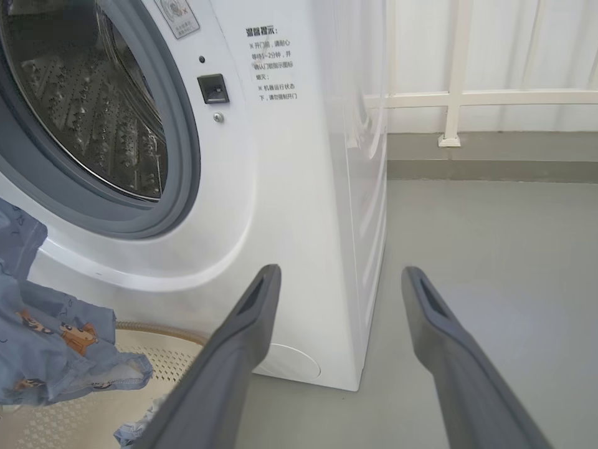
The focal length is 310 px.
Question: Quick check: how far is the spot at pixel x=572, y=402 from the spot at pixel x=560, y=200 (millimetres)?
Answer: 553 millimetres

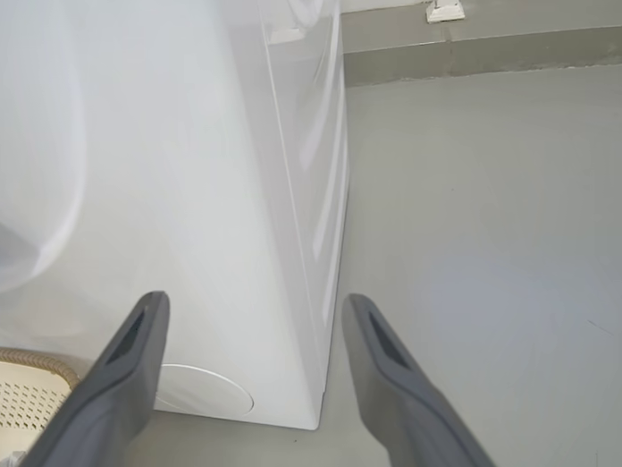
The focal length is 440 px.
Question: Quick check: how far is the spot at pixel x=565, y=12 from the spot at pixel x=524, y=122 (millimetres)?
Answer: 268 millimetres

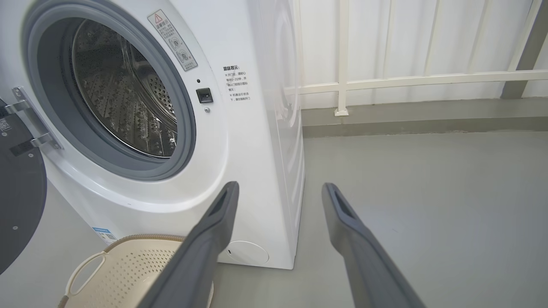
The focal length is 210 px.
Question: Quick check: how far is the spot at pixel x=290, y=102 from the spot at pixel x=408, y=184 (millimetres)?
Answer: 524 millimetres

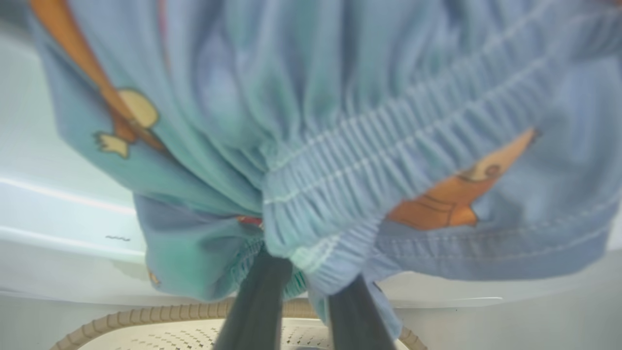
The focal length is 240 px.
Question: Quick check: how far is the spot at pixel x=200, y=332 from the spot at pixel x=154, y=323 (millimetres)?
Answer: 39 millimetres

